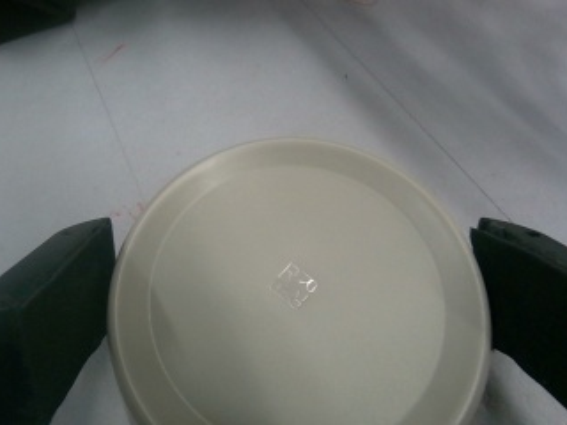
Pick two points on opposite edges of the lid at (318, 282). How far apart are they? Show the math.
True span ≈ 7.0 cm
Opposite edges: (112, 282), (479, 282)
Span in pixels = 479 - 112 = 367 px
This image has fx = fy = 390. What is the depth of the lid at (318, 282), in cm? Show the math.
Depth = focal length * true span / span in pixels = 390 * 7.0 / 367 = 7.4 cm
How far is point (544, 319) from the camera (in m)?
0.066
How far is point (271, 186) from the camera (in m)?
0.095
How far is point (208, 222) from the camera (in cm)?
9.1
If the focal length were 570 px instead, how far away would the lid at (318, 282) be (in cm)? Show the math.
Depth = focal length * true span / span in pixels = 570 * 7.0 / 367 = 10.9 cm
